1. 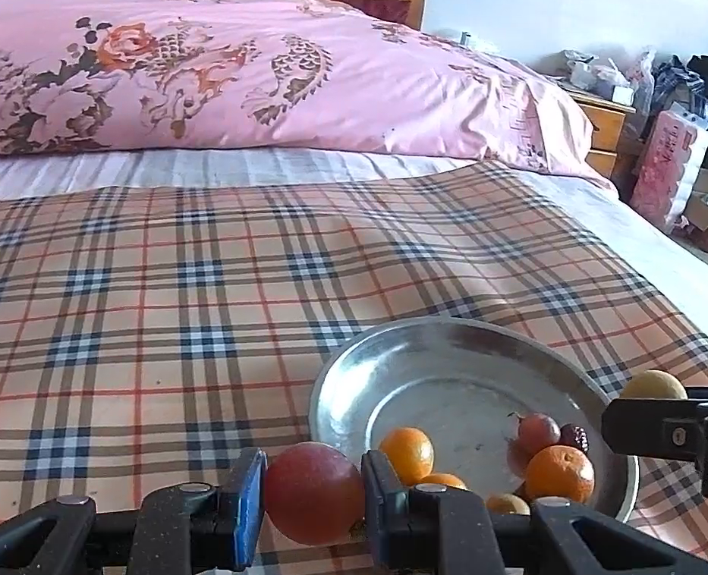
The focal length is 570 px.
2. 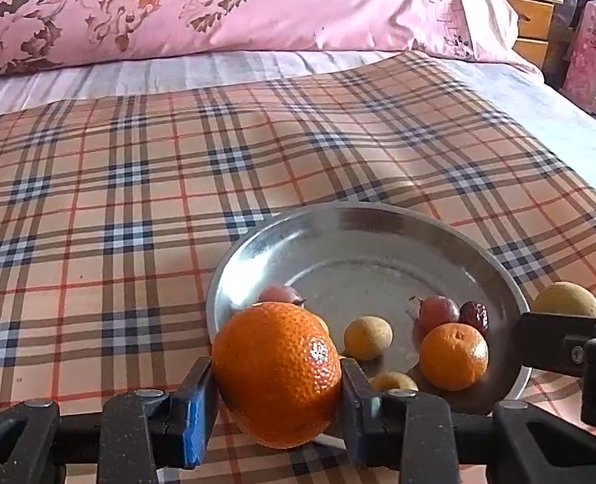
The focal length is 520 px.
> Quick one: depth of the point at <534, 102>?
81.0 cm
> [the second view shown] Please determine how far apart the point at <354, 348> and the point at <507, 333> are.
10.5 cm
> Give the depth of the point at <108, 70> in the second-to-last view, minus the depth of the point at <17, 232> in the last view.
35.3 cm
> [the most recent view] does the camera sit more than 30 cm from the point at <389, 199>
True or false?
True
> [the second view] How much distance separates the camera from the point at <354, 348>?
30.7 cm
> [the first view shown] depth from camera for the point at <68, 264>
46.5 cm
